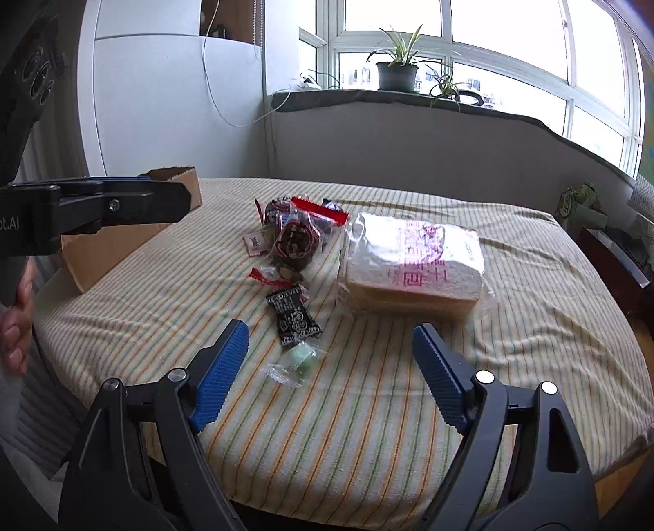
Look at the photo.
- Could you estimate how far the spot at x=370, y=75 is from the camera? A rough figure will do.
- That's 121 cm.
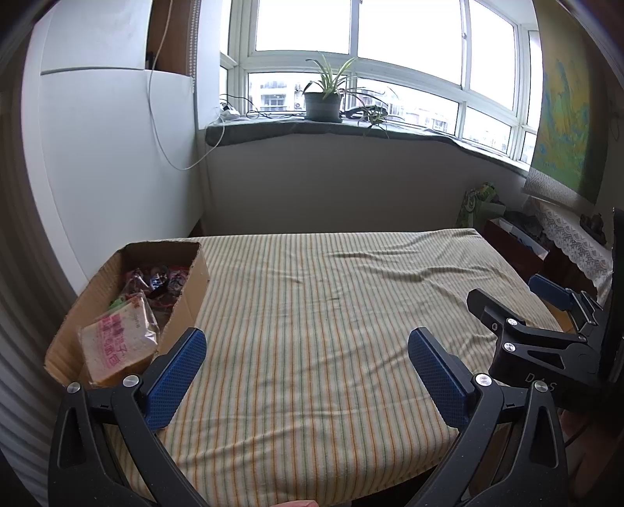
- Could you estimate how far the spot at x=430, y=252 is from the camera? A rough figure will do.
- That's 44 cm.
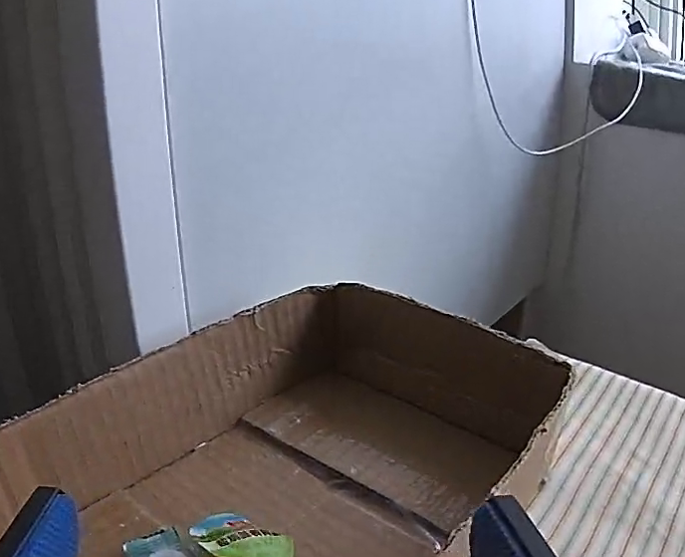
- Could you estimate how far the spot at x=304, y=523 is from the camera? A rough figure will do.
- That's 26 cm.
